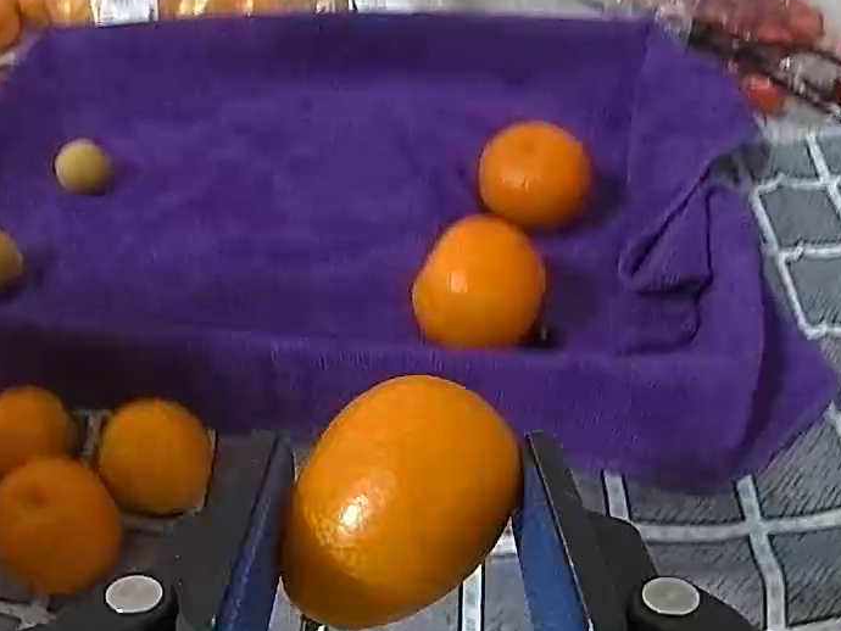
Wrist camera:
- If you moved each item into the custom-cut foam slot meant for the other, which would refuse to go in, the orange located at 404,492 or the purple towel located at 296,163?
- The purple towel
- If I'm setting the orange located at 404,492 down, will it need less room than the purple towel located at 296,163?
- Yes
